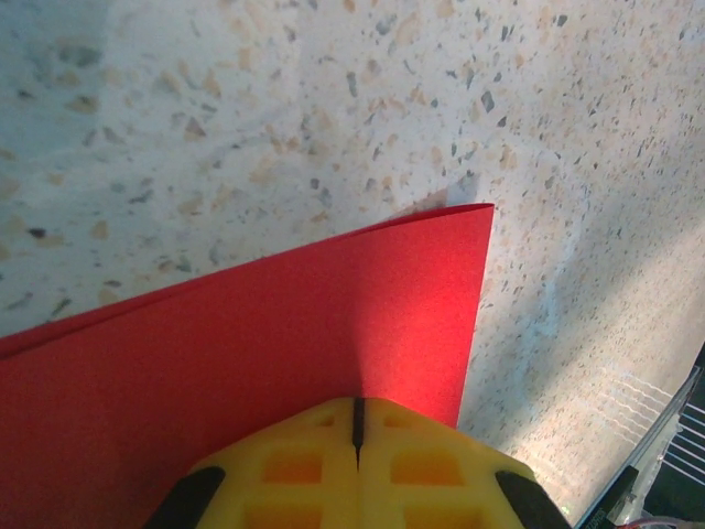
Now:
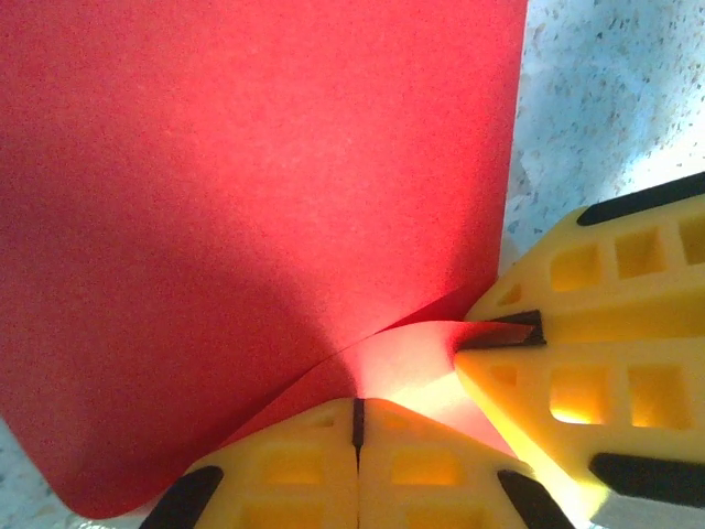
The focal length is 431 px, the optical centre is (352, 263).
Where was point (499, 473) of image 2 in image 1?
on the gripper
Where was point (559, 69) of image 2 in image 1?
[488, 369]
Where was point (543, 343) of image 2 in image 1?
out of view
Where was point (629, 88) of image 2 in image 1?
[541, 348]
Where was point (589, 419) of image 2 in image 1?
out of view
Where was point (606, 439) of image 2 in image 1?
out of view
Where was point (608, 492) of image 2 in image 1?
out of view
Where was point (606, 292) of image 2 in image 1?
out of view
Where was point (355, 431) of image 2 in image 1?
on the gripper
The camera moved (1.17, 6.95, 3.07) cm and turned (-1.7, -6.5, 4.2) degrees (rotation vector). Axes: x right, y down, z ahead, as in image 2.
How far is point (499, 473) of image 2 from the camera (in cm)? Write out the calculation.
In image 1: it moves with the camera, so can't triangulate
Depth by eye ~ 6.0 cm
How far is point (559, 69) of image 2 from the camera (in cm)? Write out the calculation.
In image 1: (488, 369)
Lens distortion: small
Without the rotation = (488, 369) rotated by (1.7, 6.5, -4.2) degrees = (550, 348)
Shift in y = 348 - 69 = 279 px
Pixels from centre = 348 - 263 = 85 px
Depth = (focal length * move down - pixels from centre * move ahead) / shift = (431 * 6.95 - 85 * 3.07) / 279 = (2995.45 - 260.95) / 279 = 2734.5 / 279 = 9.8 cm
